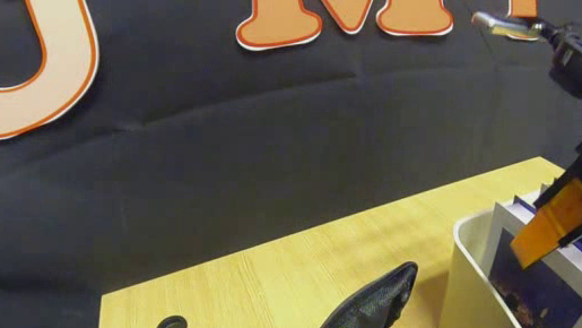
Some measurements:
Operator: Camera-wise, point column 315, row 27 or point column 397, row 79, which is closer?
Robot: point column 315, row 27
Operator: Could you estimate how far point column 15, row 157 is from the camera?
Robot: 39.0 centimeters
Operator: Which object lies further away from the lens, point column 58, row 78 or point column 305, row 278?
Robot: point column 305, row 278
Operator: Order point column 176, row 55 and point column 288, row 139 by distance to the camera: which is closest?
Robot: point column 176, row 55
Operator: What is the Euclidean distance between point column 288, row 139 and point column 176, row 55?
Robot: 22.5 centimeters
Operator: How distant is point column 58, row 78 from point column 315, row 27?
Robot: 34.4 centimeters
Operator: I'm wondering how far point column 305, row 278 is from point column 397, row 79.
Robot: 41.1 centimeters
